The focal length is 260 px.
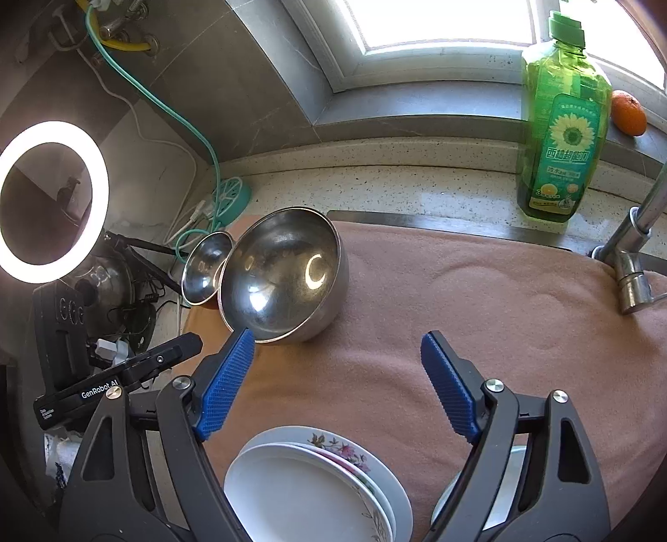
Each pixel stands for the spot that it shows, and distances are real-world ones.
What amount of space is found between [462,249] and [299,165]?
33.4cm

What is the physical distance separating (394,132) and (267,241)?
0.765 ft

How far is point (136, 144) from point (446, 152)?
599 millimetres

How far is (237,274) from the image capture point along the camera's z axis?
27.4cm

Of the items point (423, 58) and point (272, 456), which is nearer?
point (272, 456)

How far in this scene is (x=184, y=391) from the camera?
0.217 ft

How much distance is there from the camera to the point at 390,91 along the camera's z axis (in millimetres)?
335

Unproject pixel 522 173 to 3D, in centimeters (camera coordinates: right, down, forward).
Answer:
(21.2, -10.2, 22.0)

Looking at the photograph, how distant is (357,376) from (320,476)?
0.342 ft

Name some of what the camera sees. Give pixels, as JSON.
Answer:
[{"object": "tap", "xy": [636, 250]}, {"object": "ring light", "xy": [50, 200]}, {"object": "orange", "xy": [628, 113]}, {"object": "small pale bowl", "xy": [507, 492]}, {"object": "green soap bottle", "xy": [561, 125]}]

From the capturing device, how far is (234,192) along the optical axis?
0.48m

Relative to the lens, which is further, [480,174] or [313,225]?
[480,174]

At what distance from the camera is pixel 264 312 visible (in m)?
0.26

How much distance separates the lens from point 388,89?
0.34 meters

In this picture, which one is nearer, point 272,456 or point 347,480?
point 347,480

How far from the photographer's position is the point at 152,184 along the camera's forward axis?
45.1cm

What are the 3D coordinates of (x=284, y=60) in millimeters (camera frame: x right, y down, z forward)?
(-74, -296, 283)

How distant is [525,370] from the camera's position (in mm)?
164
